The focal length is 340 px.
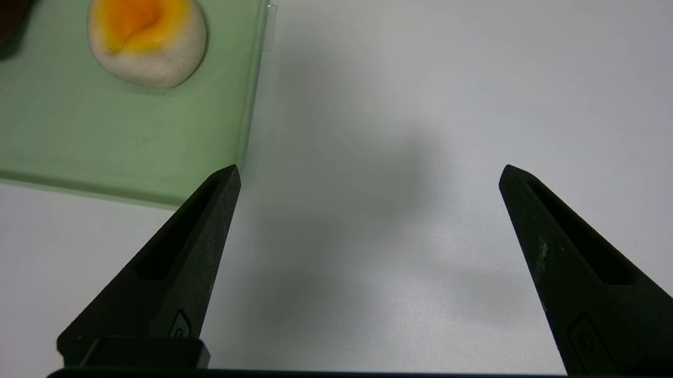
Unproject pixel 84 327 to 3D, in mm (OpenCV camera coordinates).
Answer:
(-46, 25, 61)

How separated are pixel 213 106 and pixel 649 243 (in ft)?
0.916

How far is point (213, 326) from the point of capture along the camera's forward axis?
21.7cm

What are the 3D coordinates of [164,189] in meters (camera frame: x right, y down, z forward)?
(-0.114, -0.001, 0.221)

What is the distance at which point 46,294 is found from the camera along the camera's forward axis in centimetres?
22.6

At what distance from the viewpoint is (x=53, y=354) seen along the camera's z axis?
0.223 m

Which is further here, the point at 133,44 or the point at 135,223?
the point at 135,223

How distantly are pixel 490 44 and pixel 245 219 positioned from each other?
188 mm

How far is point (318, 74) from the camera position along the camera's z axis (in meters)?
0.218

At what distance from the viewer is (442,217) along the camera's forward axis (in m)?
0.209

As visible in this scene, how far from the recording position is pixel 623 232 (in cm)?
20.1

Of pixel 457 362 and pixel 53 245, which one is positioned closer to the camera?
pixel 457 362

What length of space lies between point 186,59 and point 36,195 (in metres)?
0.143

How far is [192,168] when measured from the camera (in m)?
0.220

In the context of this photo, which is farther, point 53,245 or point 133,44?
point 53,245

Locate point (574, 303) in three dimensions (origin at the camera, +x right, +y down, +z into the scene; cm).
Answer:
(5.4, 2.6, 7.7)

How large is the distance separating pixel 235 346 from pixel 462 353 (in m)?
0.141

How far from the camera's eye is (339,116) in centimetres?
21.6

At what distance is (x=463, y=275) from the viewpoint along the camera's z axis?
0.207 m

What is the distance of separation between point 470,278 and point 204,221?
17.1cm

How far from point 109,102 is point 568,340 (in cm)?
27.1
